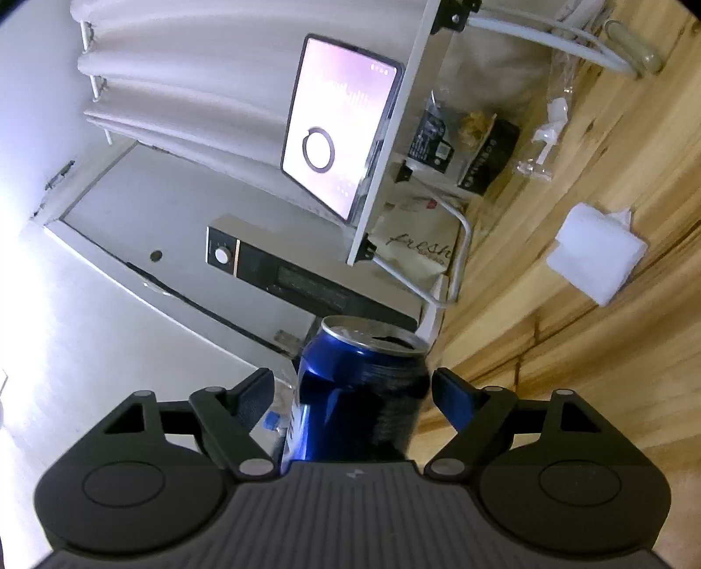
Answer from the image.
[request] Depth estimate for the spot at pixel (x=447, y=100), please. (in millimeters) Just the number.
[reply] 582
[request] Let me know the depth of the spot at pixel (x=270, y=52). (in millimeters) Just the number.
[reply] 605
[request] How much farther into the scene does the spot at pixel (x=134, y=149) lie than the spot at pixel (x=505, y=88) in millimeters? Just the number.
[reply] 550
